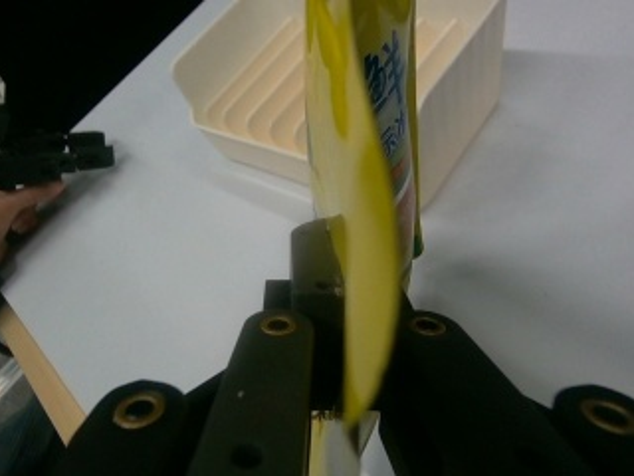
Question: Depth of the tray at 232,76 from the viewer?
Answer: 39.1 cm

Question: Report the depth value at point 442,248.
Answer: 27.4 cm

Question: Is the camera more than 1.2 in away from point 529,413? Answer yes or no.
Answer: yes

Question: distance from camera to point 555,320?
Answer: 22.9 cm

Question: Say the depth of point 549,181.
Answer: 27.6 cm

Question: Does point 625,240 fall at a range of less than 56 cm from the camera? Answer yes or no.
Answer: yes

